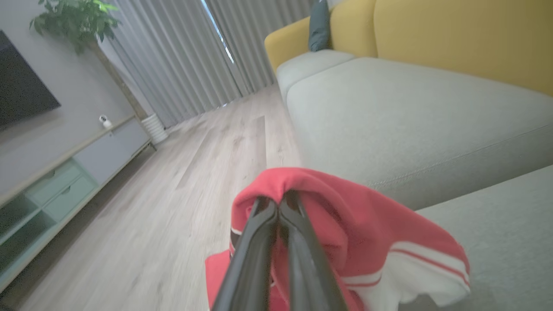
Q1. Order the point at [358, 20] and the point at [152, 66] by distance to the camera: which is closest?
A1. The point at [358, 20].

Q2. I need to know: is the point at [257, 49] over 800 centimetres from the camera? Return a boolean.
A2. False

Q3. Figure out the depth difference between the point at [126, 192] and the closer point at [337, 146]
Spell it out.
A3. One hundred thirty centimetres.

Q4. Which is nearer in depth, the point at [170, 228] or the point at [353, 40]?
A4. The point at [170, 228].

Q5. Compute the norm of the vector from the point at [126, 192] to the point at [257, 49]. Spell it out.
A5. Two hundred fifty-nine centimetres.

